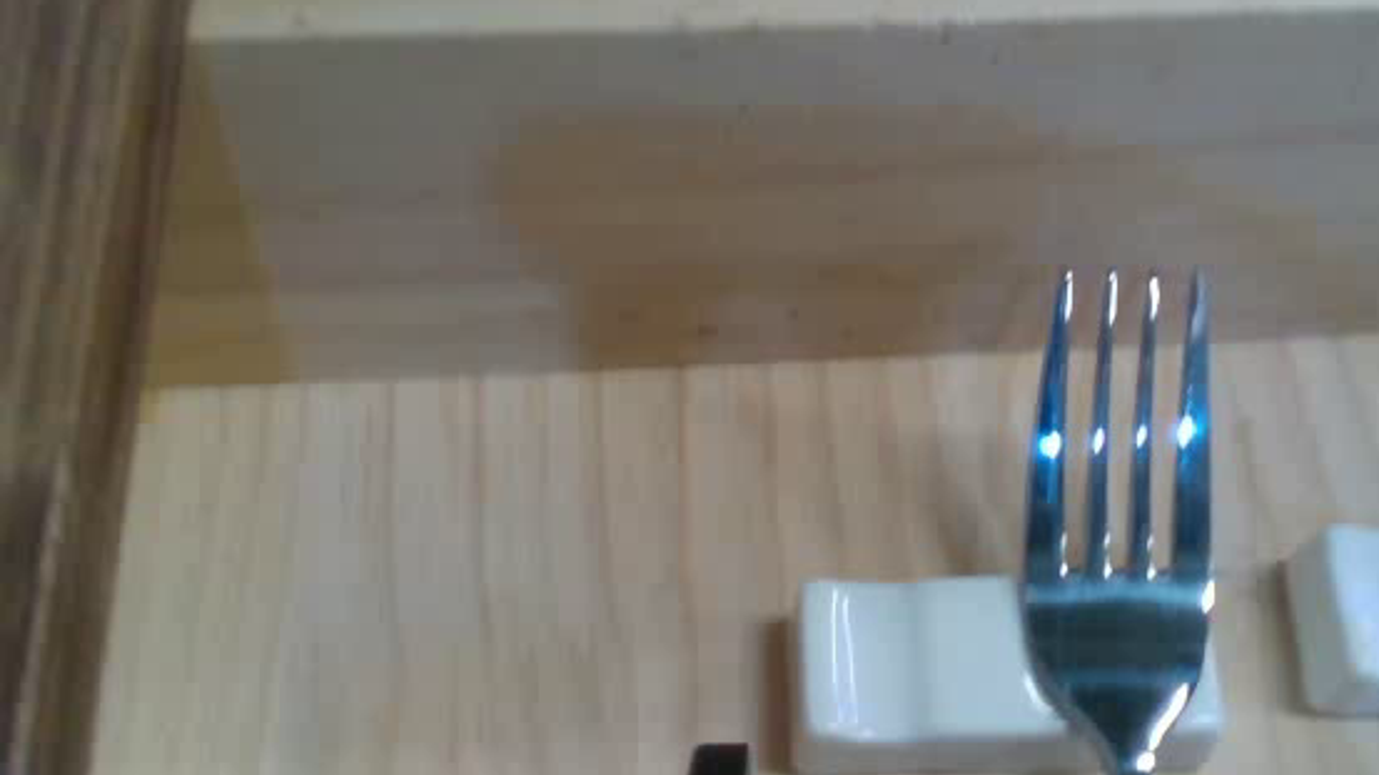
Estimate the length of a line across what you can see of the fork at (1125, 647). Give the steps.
Real span ≈ 2.9 cm
Opposite edges: (1028, 647), (1203, 647)
Span in pixels = 1203 - 1028 = 175 px
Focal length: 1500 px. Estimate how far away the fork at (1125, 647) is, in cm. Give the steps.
Depth = focal length × real span / span in pixels = 1500 × 2.9 / 175 = 24.9 cm
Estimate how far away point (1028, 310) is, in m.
0.298
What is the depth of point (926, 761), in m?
0.262
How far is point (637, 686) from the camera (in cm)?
27.3
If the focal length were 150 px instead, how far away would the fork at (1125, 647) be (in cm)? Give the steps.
Depth = focal length × real span / span in pixels = 150 × 2.9 / 175 = 2.5 cm
